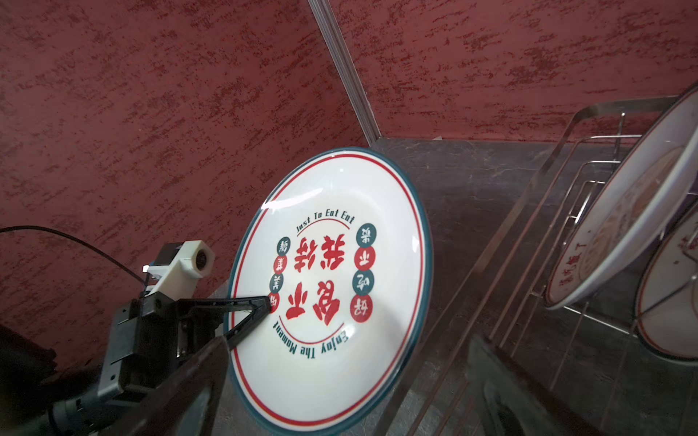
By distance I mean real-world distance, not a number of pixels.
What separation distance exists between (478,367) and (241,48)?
658mm

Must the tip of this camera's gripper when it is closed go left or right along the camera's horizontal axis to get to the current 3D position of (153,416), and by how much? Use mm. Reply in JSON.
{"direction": "left", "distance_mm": 48}

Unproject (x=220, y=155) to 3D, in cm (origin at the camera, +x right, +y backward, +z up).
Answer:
(-28.5, -56.4, 12.2)

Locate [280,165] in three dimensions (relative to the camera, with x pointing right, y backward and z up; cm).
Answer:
(-16.9, -64.9, 11.6)

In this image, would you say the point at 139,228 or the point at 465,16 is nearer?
the point at 465,16

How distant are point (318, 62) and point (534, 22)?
1.526 ft

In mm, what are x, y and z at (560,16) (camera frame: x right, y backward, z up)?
(290, -329, 246)

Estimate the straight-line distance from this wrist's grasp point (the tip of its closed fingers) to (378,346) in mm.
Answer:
61

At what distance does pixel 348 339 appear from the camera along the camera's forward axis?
6.52 inches

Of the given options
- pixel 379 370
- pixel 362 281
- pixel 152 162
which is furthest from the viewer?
pixel 152 162

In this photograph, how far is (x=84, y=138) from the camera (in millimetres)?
435

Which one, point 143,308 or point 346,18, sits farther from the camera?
point 346,18

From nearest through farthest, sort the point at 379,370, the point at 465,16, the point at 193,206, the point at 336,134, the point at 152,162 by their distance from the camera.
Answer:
the point at 379,370 < the point at 465,16 < the point at 152,162 < the point at 193,206 < the point at 336,134

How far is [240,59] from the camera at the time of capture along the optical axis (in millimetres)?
544

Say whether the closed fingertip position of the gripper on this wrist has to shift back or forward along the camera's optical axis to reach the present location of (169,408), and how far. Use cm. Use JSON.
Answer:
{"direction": "back", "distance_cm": 2.6}

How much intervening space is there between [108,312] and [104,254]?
0.125 meters

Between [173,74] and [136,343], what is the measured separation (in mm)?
501

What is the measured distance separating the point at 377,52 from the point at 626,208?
21.32 inches

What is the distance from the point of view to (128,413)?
0.064 meters

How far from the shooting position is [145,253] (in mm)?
525

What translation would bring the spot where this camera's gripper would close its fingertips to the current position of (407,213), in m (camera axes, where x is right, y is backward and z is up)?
(0.042, -0.065, 0.049)

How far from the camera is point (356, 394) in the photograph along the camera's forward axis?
0.463ft

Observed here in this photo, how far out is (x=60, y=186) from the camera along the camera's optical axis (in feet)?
1.419

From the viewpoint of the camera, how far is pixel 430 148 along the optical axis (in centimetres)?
57.5

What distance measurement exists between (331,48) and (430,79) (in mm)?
285

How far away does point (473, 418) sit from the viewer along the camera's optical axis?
22.4 cm

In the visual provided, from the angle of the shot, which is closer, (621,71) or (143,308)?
(143,308)
